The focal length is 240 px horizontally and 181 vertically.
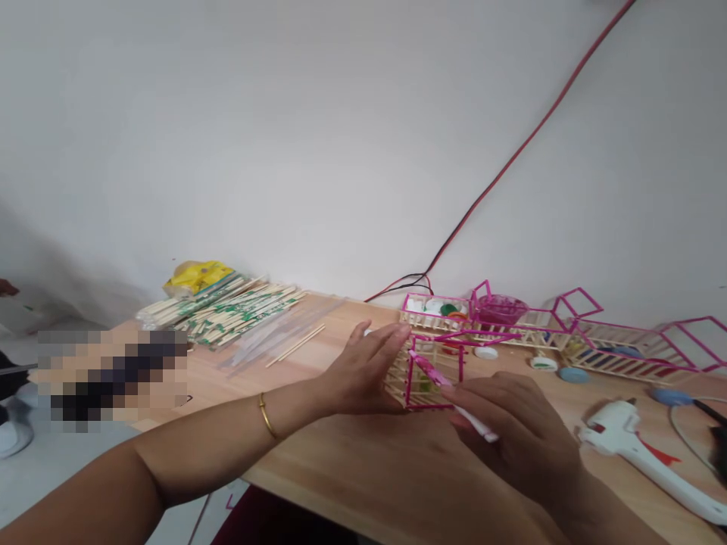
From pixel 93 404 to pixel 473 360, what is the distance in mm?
567

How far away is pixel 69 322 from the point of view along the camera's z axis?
113.4 cm

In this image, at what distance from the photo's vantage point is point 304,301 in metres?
0.520

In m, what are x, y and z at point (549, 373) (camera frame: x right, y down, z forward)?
(0.290, 0.214, 0.438)

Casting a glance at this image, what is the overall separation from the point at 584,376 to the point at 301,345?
450 millimetres

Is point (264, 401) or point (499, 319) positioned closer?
point (264, 401)

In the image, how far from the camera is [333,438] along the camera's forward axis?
1.016ft

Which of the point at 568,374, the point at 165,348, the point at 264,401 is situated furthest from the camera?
the point at 568,374

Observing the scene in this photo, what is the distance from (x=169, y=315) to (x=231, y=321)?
4.48 inches

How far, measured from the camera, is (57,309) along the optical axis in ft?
3.634

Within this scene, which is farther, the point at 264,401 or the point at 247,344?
the point at 247,344

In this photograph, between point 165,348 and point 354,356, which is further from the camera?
point 165,348

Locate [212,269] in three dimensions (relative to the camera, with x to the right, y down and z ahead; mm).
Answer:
(-320, -7, 463)

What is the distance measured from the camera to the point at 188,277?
1.378 ft

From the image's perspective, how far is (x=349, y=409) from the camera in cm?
27.5

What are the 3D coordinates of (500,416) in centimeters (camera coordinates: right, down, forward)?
(9.9, 14.3, 19.7)

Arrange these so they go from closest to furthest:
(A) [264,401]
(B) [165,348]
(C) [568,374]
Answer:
1. (A) [264,401]
2. (B) [165,348]
3. (C) [568,374]

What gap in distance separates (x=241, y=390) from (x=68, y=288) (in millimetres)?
1741

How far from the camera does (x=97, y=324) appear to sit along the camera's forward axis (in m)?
1.196

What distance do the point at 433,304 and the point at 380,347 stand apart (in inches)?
8.64

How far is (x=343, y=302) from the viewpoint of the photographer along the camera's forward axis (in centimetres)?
53.6

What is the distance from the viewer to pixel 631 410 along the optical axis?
1.239ft

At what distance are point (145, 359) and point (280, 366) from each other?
0.693ft
